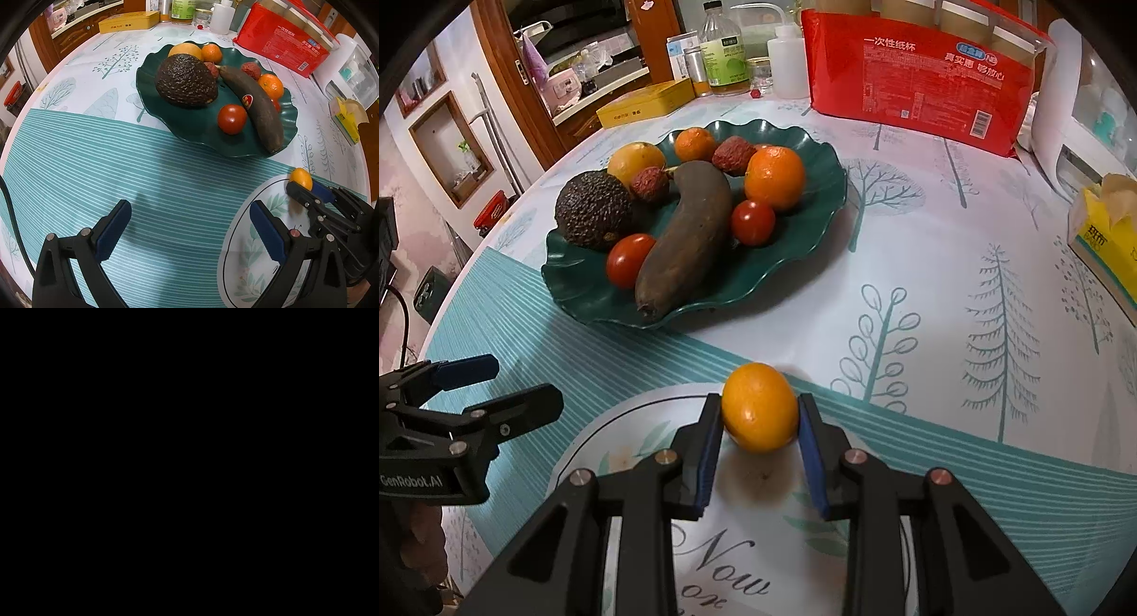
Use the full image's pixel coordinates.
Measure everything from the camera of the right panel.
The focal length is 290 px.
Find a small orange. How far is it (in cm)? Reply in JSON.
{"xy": [759, 407], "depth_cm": 10.4}
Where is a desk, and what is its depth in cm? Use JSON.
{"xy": [924, 247], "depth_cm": 16.3}
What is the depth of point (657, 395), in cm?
13.9
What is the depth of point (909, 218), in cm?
17.8
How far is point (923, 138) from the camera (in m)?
0.243
